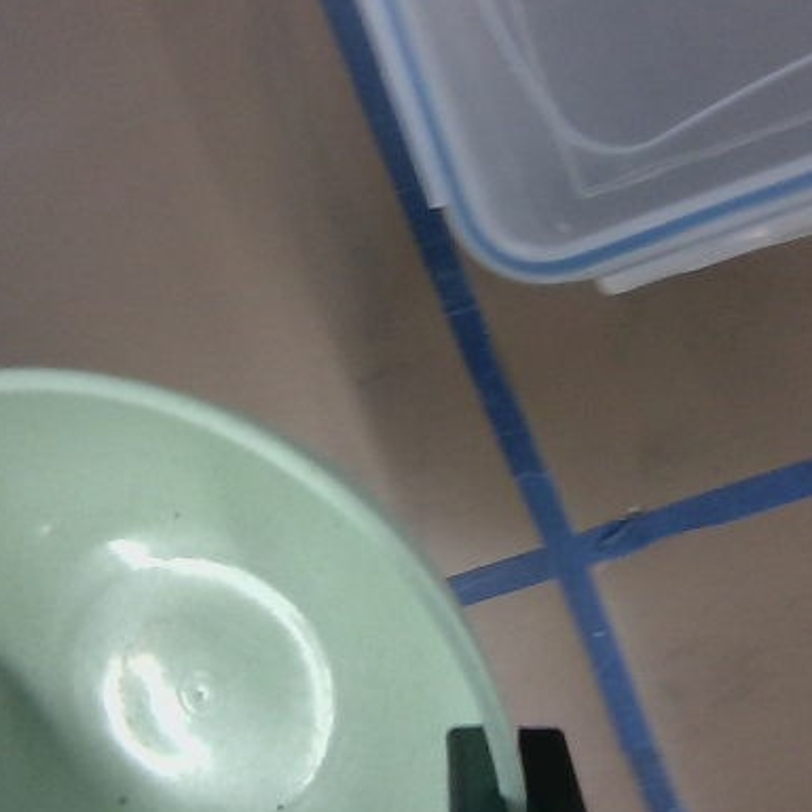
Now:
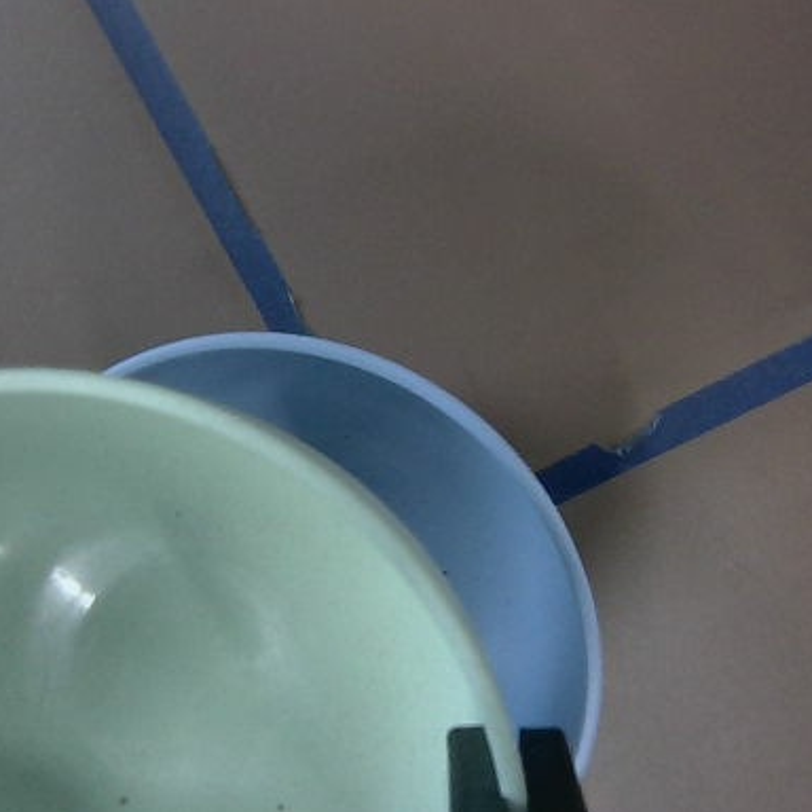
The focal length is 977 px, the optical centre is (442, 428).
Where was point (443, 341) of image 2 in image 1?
out of view
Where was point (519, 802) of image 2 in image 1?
on the gripper
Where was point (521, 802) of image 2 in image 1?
on the gripper
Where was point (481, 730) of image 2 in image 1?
on the gripper
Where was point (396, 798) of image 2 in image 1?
moved
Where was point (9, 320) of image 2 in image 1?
out of view
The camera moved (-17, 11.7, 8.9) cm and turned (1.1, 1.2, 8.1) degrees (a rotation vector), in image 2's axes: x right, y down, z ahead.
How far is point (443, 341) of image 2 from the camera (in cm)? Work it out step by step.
In image 1: out of view, so can't triangulate
Depth ≈ 24.2 cm
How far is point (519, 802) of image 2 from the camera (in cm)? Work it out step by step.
In image 1: it moves with the camera, so can't triangulate
Depth ≈ 13.6 cm
